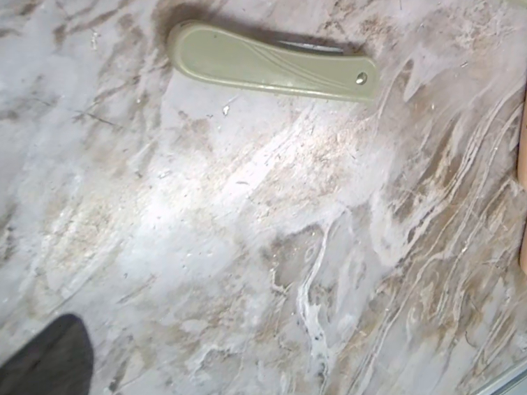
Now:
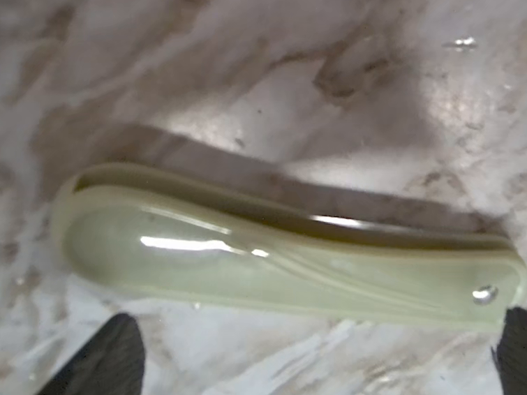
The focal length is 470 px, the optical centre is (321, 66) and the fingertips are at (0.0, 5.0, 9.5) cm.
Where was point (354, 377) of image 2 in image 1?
[308, 160]
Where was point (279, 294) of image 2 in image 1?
[269, 82]
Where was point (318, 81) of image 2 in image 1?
out of view
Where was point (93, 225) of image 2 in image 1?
[186, 46]
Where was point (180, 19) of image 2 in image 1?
out of view
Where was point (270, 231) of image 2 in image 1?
[262, 46]
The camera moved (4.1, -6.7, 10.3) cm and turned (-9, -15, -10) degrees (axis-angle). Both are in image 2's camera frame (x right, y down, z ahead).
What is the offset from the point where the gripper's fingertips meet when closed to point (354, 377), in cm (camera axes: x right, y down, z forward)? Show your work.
Same point in image 1: (308, 160)
Lens distortion: small
Without the rotation = (308, 160) rotated by (9, 15, 10) degrees = (422, 93)
Shift in y = 93 − 377 = -284 px
Pixels from centre = 93 − 66 = 27 px
Depth = (focal length × move down − pixels from centre × move ahead) ÷ shift = (470 × (-6.7) − 27 × 10.3) ÷ (-284) = (-3149 − 278.1) ÷ (-284) = -3427.1 ÷ (-284) = 12.1 cm
Right of the camera ≈ 0.9 cm
Down from the camera ≈ 7.5 cm
Offset = (right, down, depth) − fingertips = (0.9, 7.5, 12.1) − (0.0, 5.0, 9.5) = (0.9, 2.5, 2.6) cm
If I closed now, would that point be between the fingertips? no
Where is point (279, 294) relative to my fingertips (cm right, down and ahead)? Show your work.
Same point in image 1: (269, 82)
Lens distortion: small
Without the rotation = (269, 82) rotated by (9, 15, 10) degrees = (397, 9)
Shift in y = 9 − 294 = -285 px
Pixels from centre = 9 − 66 = -57 px
Depth = (focal length × move down − pixels from centre × move ahead) ÷ shift = (470 × (-6.7) − (-57) × 10.3) ÷ (-285) = (-3149 − (-587.1)) ÷ (-285) = -2561.9 ÷ (-285) = 9.0 cm
Right of the camera ≈ -0.8 cm
Down from the camera ≈ 4.1 cm
Offset = (right, down, depth) − fingertips = (-0.8, 4.1, 9.0) − (0.0, 5.0, 9.5) = (-0.8, -0.9, -0.5) cm
If I closed now, would that point be between the fingertips? maybe
